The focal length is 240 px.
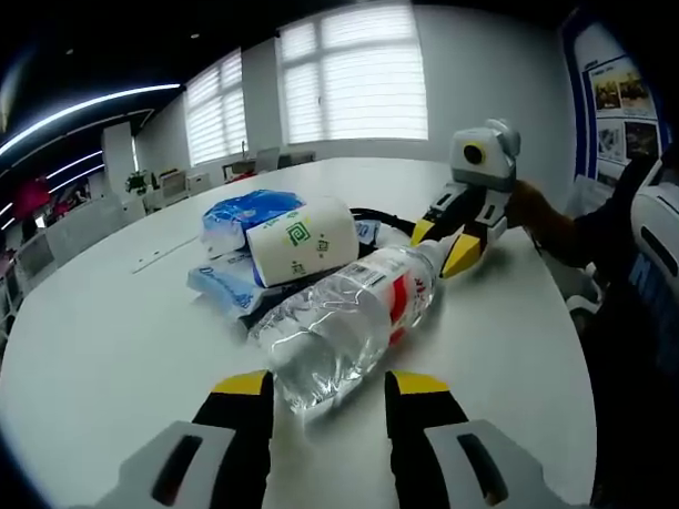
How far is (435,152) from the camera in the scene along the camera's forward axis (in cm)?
194.8

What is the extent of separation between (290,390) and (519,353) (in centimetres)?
16.7

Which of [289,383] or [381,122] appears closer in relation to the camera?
[289,383]

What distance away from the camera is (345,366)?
0.372 ft

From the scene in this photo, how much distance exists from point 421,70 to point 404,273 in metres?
2.447

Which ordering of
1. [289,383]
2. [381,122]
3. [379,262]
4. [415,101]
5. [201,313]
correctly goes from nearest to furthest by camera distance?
[289,383]
[379,262]
[201,313]
[415,101]
[381,122]

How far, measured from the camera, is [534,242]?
0.293 metres

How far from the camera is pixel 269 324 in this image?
0.116m

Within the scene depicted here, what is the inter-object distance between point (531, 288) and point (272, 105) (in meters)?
3.174

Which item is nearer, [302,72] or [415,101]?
[415,101]

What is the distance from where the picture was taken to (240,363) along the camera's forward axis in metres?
0.147

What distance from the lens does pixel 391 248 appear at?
0.554ft

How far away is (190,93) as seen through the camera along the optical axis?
307.4cm

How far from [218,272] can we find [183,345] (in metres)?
0.088

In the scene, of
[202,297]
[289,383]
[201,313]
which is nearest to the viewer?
[289,383]

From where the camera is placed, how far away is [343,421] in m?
0.108

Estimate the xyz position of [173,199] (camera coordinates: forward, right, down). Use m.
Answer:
(2.424, -2.122, -0.737)

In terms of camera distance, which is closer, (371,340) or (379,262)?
(371,340)

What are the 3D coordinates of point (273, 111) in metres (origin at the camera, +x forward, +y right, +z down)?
(2.504, -0.824, -1.819)

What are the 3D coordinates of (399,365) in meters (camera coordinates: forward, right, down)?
(0.142, 0.041, 0.074)

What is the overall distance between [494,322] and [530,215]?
0.173 m

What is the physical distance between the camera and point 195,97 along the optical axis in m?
3.054

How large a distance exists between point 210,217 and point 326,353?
24.3 cm
